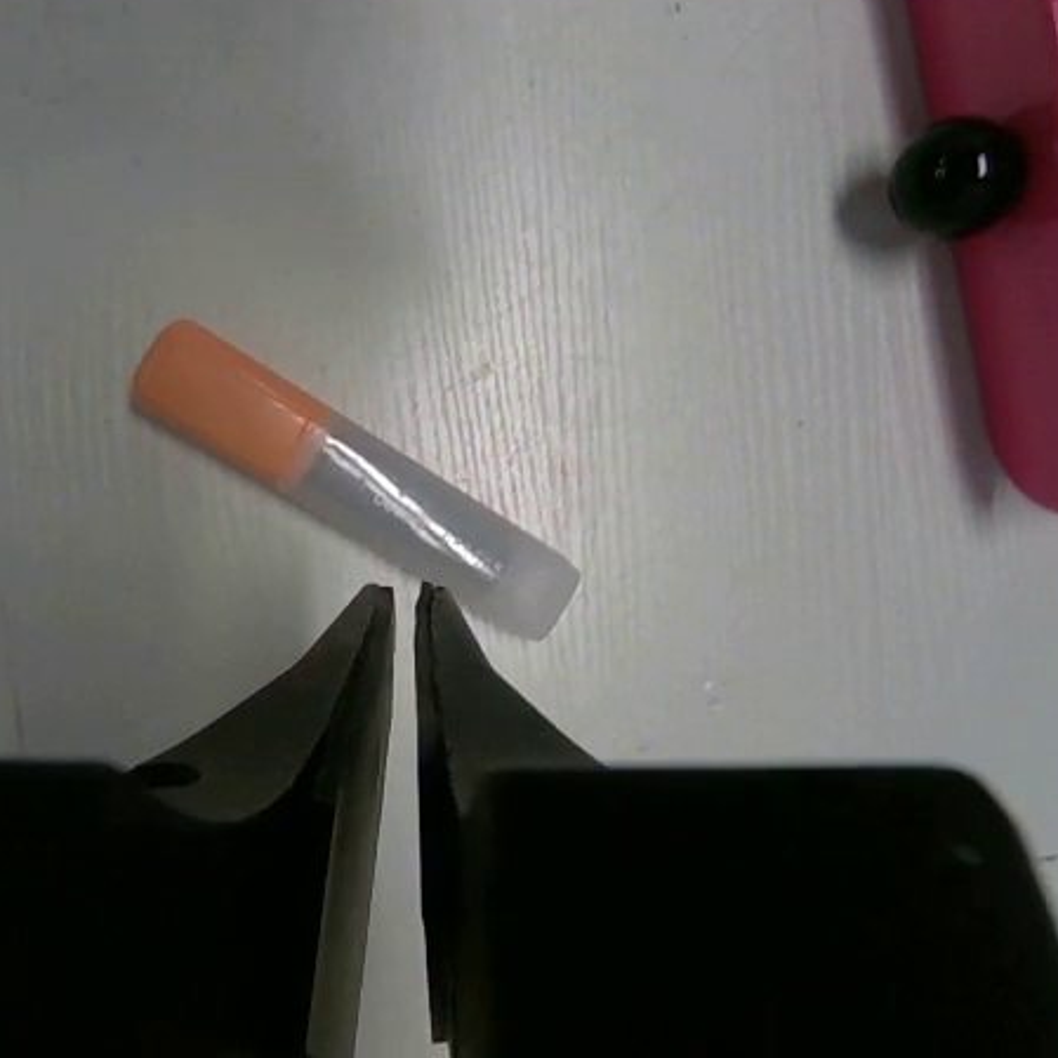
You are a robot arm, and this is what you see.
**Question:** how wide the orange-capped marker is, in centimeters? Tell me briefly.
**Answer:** Best guess: 2.5 centimetres.

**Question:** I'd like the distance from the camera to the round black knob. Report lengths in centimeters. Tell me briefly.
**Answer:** It's 22.4 centimetres away.

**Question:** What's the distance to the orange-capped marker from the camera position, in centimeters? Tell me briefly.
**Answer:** That's 22.2 centimetres.

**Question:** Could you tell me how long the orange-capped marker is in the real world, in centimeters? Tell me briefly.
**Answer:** Maybe 12.1 centimetres.

